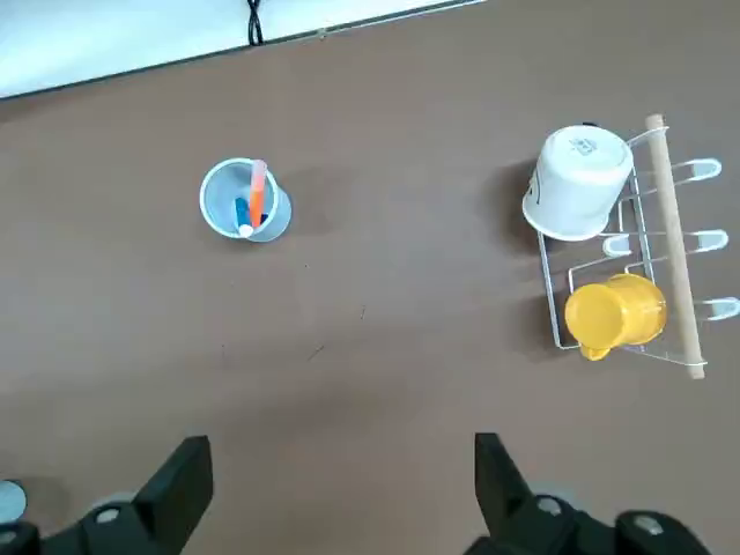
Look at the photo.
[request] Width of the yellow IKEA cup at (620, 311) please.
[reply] 6.2 centimetres
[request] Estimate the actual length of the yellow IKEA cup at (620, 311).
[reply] 9.5 centimetres
